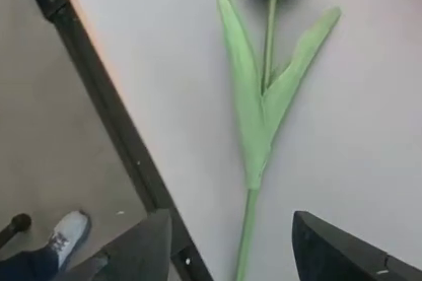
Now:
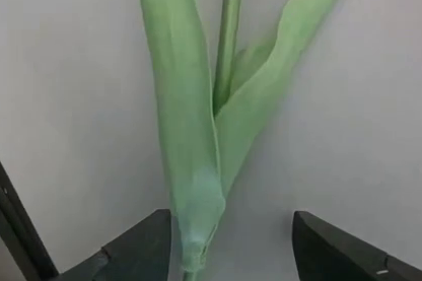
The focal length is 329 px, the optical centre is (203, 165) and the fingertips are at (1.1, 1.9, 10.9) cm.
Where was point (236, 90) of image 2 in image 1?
[275, 79]
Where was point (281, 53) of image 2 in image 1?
[296, 63]
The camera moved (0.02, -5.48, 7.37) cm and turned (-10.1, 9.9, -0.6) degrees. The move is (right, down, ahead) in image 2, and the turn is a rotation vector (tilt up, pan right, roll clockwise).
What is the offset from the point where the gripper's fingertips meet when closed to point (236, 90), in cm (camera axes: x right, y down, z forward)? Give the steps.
In image 1: (275, 79)
Lens distortion: small
Corrected for the turn = (275, 79) rotated by (10.1, -9.9, 0.6) degrees = (221, 17)
Disparity in y = 17 - 90 = -73 px
Pixels from centre = 17 - 165 = -148 px
Depth = (focal length * move down - pixels from centre * move ahead) / disparity = (329 * (-5.48) - (-148) * 7.37) / (-73) = (-1802.92 - (-1090.76)) / (-73) = -712.16 / (-73) = 9.8 cm
Right of the camera = (x - centre x) * depth / focal length = (236 - 203) * 9.8 / 329 = 1.0 cm
Down from the camera = (y - centre y) * depth / focal length = (90 - 165) * 9.8 / 329 = -2.2 cm
From the fingertips = (right, down, depth) - fingertips = (1.0, -2.2, 9.8) - (1.1, 1.9, 10.9) = (-0.1, -4.1, -1.1) cm
Is that point where the fingertips would close? no
